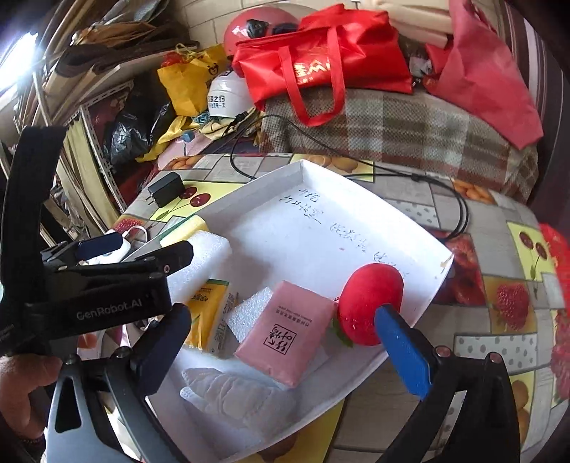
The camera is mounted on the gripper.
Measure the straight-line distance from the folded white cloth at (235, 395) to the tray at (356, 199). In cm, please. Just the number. 24.6
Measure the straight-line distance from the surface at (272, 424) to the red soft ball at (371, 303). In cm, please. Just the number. 11.2
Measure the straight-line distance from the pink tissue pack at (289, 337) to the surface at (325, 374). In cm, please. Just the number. 6.0
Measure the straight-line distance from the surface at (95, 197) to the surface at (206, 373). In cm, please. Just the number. 108.7
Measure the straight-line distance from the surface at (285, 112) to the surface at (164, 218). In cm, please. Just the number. 36.7
